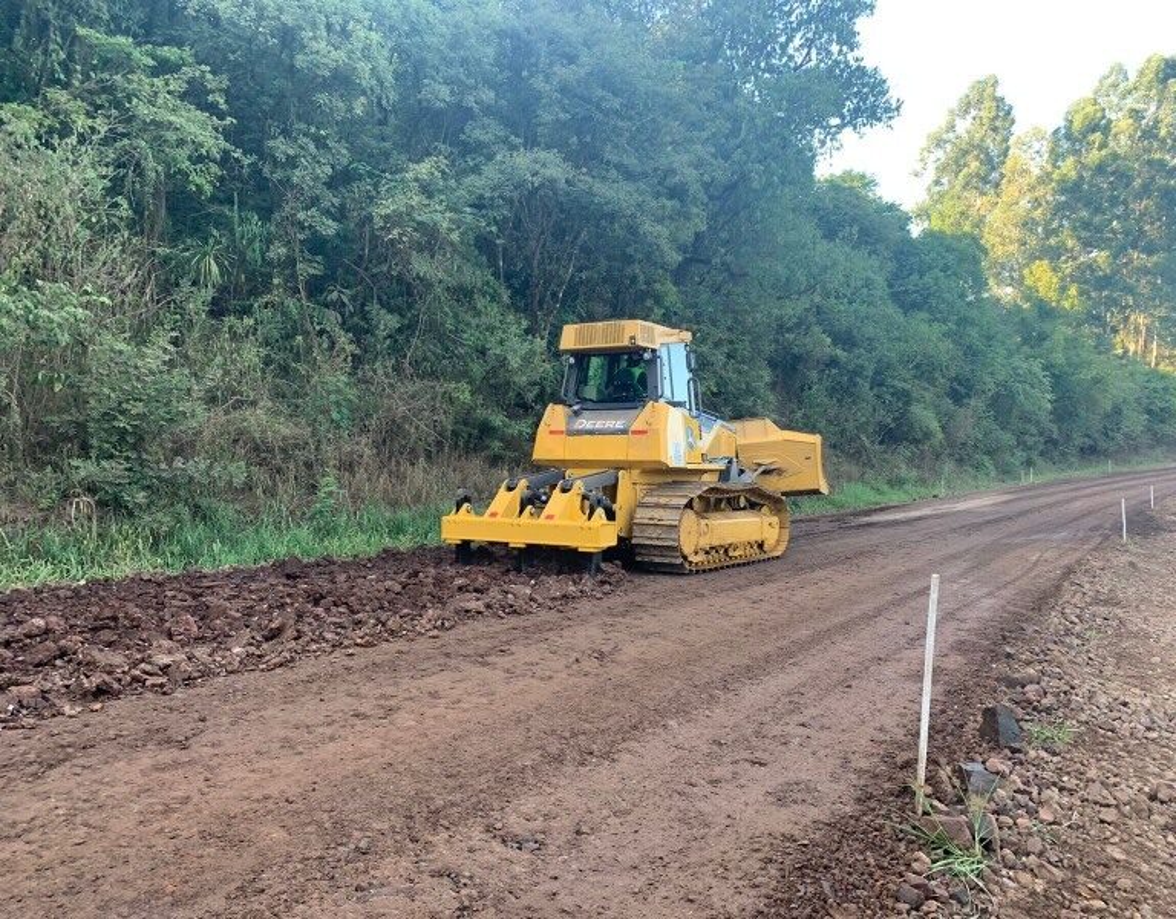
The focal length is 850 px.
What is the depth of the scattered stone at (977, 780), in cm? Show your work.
Edge pixels: (956, 777), (998, 777)
Physical span ~ 20.4 cm
Apparent span = 998 - 956 = 42 px
Depth = focal length * physical span / apparent span = 850 * 20.4 / 42 = 412.9 cm
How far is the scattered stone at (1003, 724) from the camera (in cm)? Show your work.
Edge pixels: (1000, 703), (1000, 748)
Physical span ~ 27.0 cm
Apparent span = 748 - 703 = 45 px
Depth = focal length * physical span / apparent span = 850 * 27.0 / 45 = 510.0 cm
